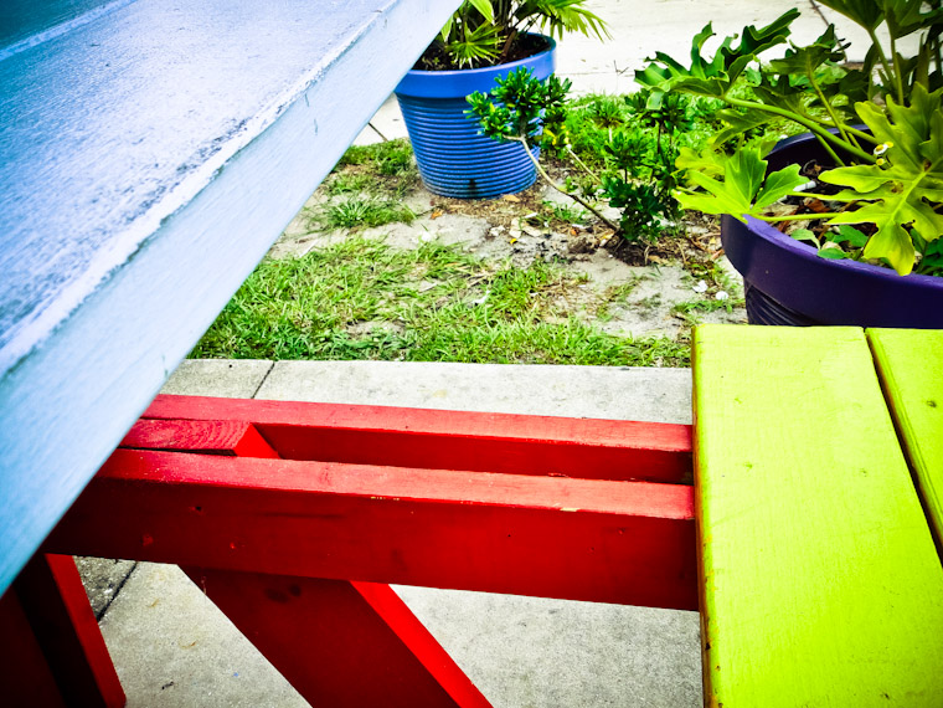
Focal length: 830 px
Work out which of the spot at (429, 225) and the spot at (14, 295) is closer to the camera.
the spot at (14, 295)
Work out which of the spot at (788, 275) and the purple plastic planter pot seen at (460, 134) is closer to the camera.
the spot at (788, 275)
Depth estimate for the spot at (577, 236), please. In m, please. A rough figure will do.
about 2.1 m
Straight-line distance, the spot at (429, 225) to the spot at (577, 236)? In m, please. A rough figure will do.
about 0.4 m
